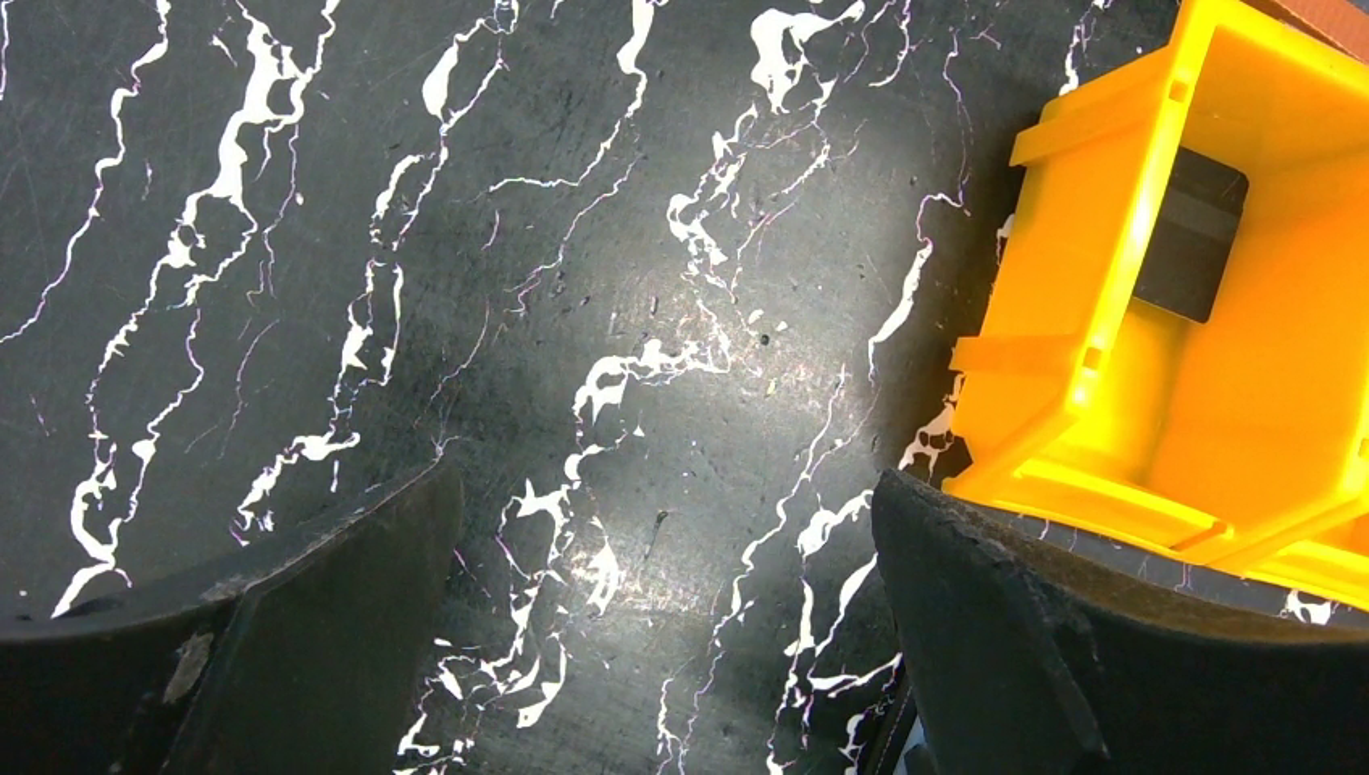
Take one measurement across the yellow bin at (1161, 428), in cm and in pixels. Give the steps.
Real size ~ 18.7 cm
Edges: (1156, 52), (1156, 551)
Size in the image = 551 - 52 = 499 px
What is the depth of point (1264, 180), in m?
0.292
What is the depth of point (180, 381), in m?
0.243
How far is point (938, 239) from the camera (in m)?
0.291
